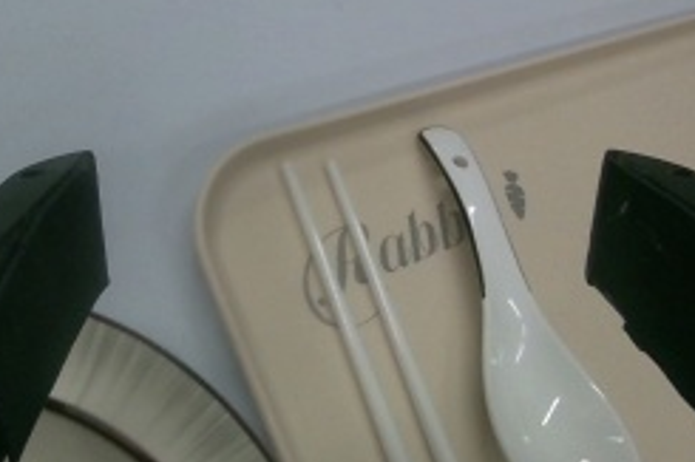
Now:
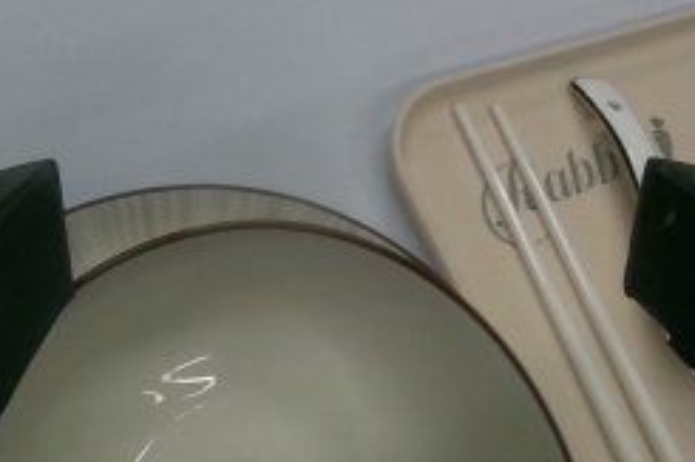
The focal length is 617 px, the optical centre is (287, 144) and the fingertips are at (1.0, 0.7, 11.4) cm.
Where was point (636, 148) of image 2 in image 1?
[480, 210]
